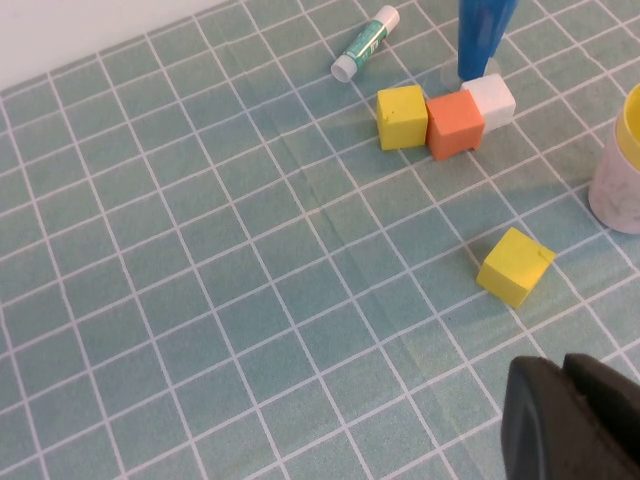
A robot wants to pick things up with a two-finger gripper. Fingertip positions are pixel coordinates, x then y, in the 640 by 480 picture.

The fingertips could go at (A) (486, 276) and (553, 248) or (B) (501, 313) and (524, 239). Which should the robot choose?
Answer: B

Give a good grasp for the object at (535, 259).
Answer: [[476, 252], [546, 297]]

